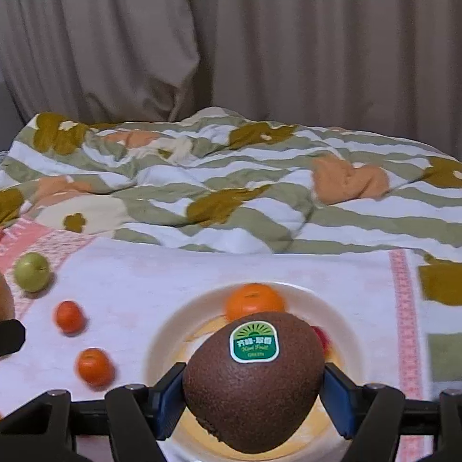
Operator: Which way, right or left, would the green fruit near (32, 271) travel in the picture if someone kicked it straight at the brown kiwi?
Robot: right
Operator: Measuring each object's horizontal distance from the right edge of the image, which is closer, the brown kiwi or the green fruit near (32, 271)?
Robot: the brown kiwi
Operator: If a radar at the camera scanned the scene, which of the brown kiwi or the green fruit near (32, 271) would give the shorter echo delay?
Robot: the brown kiwi
